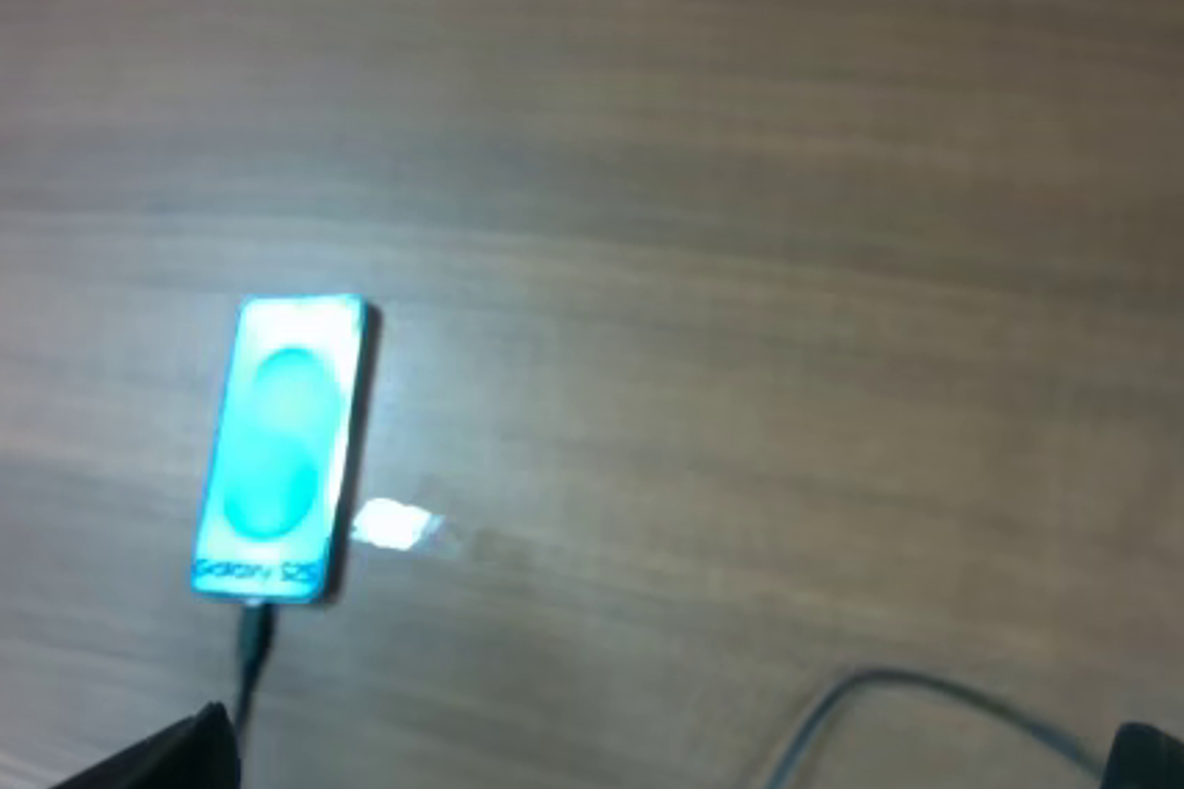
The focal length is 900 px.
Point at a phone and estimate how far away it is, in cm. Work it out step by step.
Position in the image: (280, 480)
Endpoints: (258, 601), (315, 296)
Apparent size = sqrt((315 - 258)**2 + (601 - 296)**2) = 310 px
True size ~ 14.6 cm
Depth = focal length * true size / apparent size = 900 * 14.6 / 310 = 42.4 cm
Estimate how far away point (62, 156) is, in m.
0.50
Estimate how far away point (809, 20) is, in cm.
43.2
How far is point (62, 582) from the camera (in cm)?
42.9
